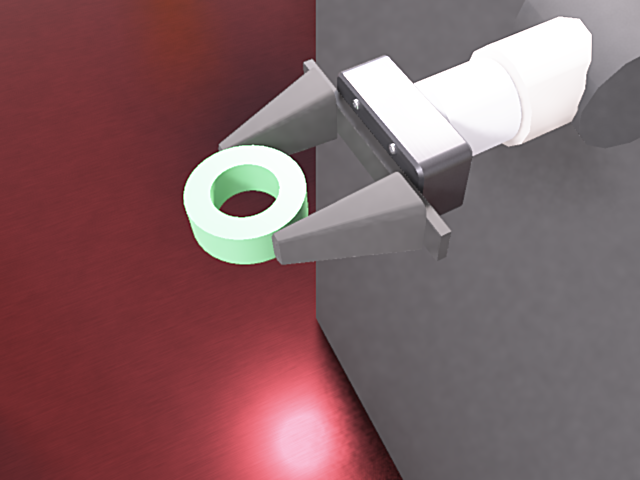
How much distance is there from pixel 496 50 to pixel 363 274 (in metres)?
0.779

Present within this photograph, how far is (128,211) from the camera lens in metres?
1.720

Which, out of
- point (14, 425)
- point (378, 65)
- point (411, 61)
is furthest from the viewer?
point (14, 425)

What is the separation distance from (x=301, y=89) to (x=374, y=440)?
1.153 metres

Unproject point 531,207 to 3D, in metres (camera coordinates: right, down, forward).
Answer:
(0.183, -0.028, 0.587)

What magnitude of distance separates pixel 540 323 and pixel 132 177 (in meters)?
1.366

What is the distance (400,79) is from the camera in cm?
32.9

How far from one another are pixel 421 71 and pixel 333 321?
79.9 centimetres

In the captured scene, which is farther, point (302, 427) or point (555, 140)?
point (302, 427)

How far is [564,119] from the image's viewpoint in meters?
0.347

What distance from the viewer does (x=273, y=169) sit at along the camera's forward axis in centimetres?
31.5

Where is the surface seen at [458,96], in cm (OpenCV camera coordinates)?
(6.6, -6.8, 32.2)

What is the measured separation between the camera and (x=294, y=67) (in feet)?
6.713

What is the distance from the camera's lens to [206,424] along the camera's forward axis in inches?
54.95

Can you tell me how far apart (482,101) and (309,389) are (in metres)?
1.187

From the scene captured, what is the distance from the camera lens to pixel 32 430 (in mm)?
1387

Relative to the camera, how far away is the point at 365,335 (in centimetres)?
121.6

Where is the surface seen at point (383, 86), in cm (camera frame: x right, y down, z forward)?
(3.1, -7.4, 32.7)

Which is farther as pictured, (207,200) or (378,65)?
(378,65)

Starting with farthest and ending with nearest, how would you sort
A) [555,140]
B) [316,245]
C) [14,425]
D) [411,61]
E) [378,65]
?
[14,425] > [411,61] > [555,140] > [378,65] > [316,245]

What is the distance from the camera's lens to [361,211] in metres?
0.293

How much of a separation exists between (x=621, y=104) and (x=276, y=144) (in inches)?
6.95
